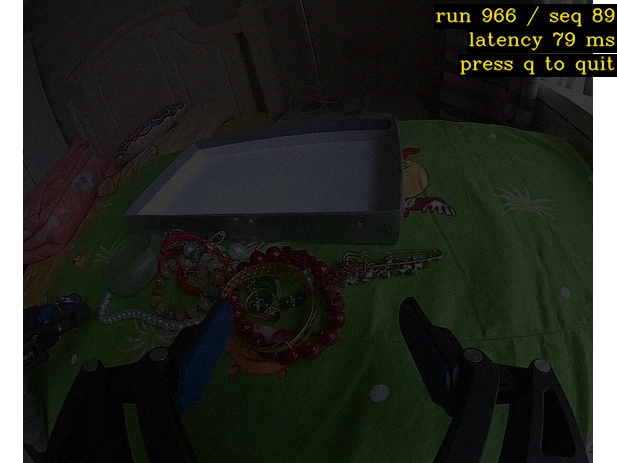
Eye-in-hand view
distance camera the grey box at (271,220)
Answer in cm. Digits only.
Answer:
18.8
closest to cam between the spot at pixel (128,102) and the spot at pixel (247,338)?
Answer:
spot at pixel (247,338)
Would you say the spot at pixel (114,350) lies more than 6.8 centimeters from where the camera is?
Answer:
Yes.
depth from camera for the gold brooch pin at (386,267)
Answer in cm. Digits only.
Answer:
16.1
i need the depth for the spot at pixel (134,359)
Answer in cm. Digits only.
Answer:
15.0
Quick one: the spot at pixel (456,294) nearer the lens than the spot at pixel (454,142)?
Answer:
Yes.
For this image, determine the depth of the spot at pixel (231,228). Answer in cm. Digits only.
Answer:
20.7
